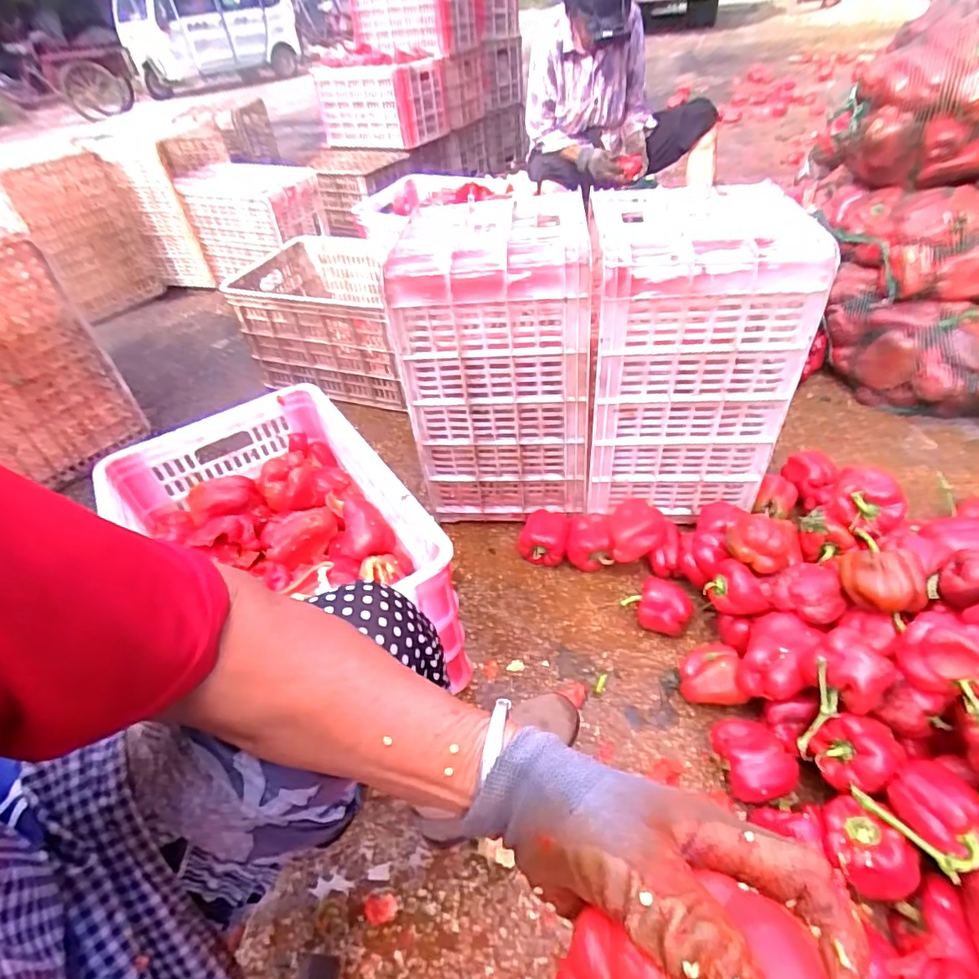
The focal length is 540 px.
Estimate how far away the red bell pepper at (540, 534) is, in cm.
98.3
